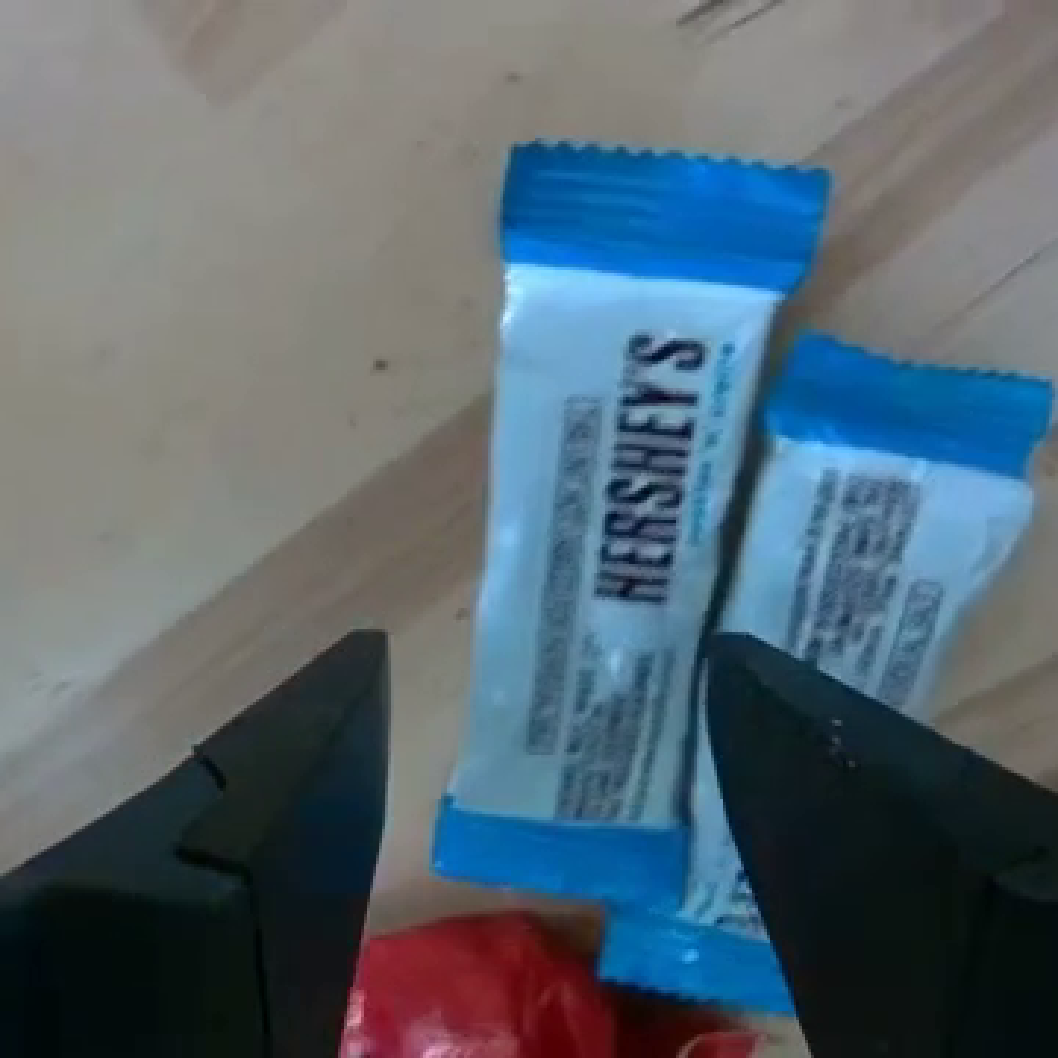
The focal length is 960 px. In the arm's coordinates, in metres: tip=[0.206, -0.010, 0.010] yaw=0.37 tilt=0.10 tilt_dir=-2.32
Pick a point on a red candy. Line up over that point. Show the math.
Red candy: pixel (495, 1009)
Where the gripper would land: (576, 657)
Offset right in the picture ~ -0.009 m
Offset up in the picture ~ -0.049 m
Picture right, in the arm's axes = (cos(yaw), sin(yaw)) = (cos(0.37), sin(0.37)) = (0.932, 0.362)
Picture up, in the arm's axes = (-sin(yaw), cos(yaw)) = (-0.362, 0.932)
Move = offset right * picture right + offset up * picture up = -0.009 * (0.932, 0.362) + (-0.049) * (-0.362, 0.932) = (0.009, -0.049) m
Goal = tip + move = (0.206, -0.010) + (0.009, -0.049) = (0.215, -0.059) m
Distance to move = sqrt(0.009**2 + (-0.049)**2) = 0.050 m
Lined up to begin with (within 0.02 m)? 0.050 >= 0.02, so no
